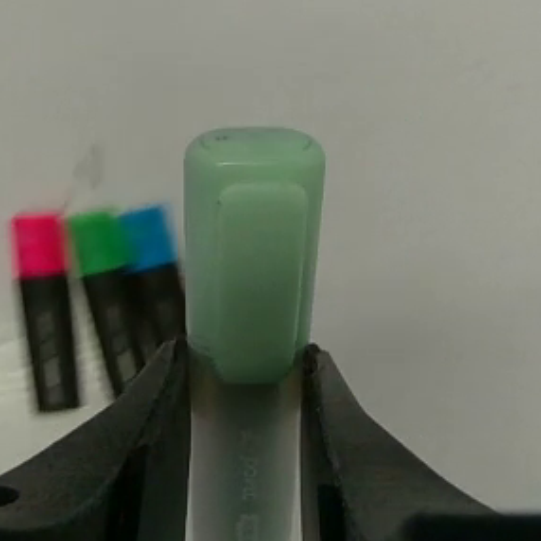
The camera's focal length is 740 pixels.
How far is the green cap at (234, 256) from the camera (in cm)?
12.7
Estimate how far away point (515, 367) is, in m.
0.448
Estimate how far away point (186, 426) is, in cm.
12.5
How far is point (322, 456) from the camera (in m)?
0.095
